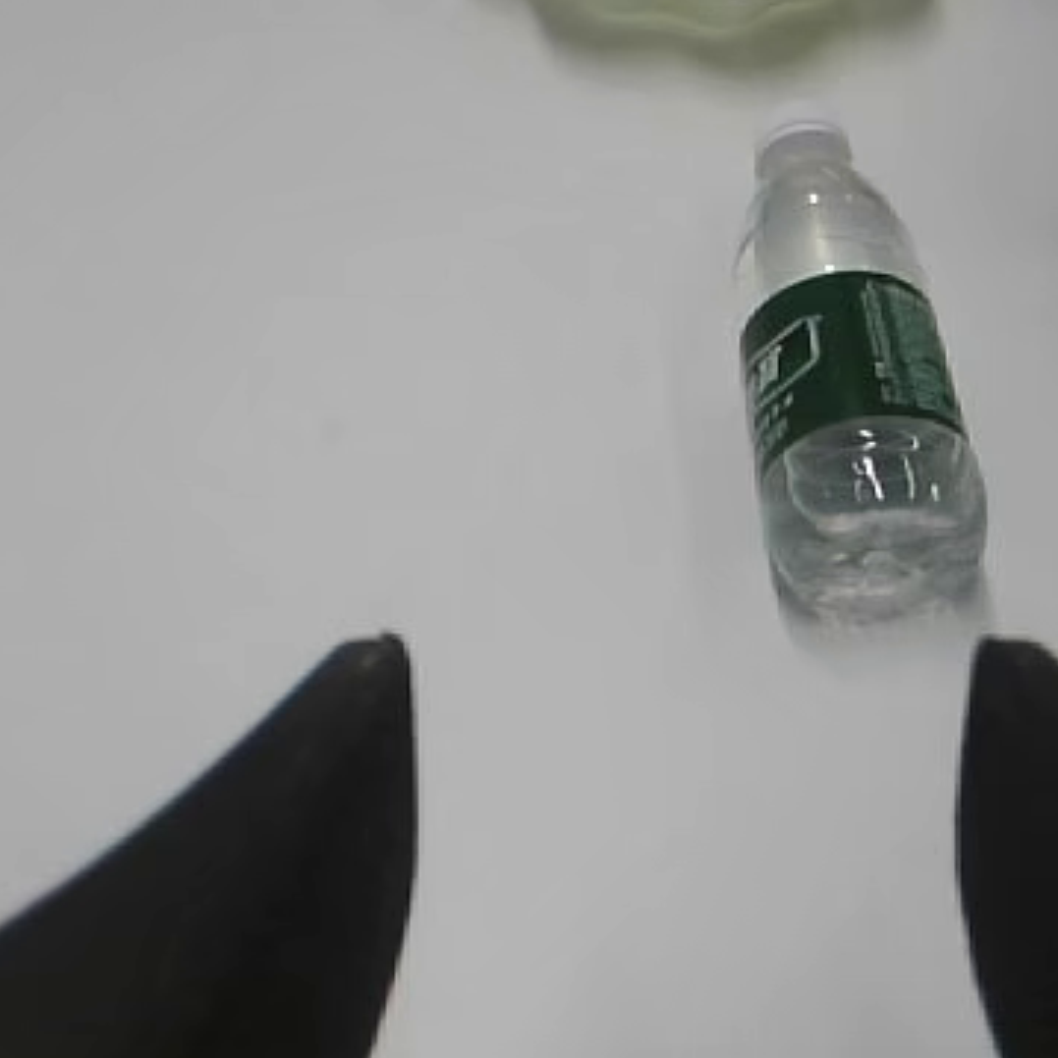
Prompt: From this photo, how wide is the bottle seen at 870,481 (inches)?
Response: That'd be about 2.2 inches.

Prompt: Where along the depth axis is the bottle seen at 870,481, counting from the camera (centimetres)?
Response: Depth: 37.5 centimetres.

